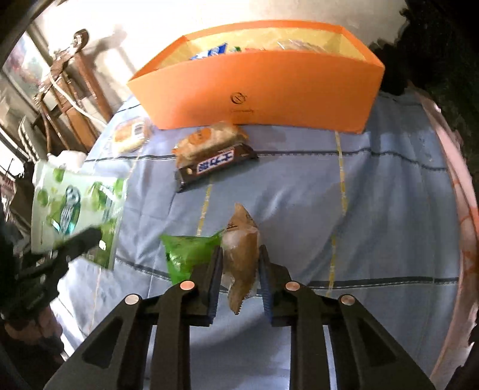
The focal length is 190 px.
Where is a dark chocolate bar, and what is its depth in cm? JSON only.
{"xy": [236, 153], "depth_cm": 21.4}
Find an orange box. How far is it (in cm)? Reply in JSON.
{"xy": [328, 90], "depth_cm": 16.3}
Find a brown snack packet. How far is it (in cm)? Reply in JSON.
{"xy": [240, 241], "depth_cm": 11.5}
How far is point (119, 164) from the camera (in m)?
0.284
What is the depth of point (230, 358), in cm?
13.9
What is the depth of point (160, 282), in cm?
18.7
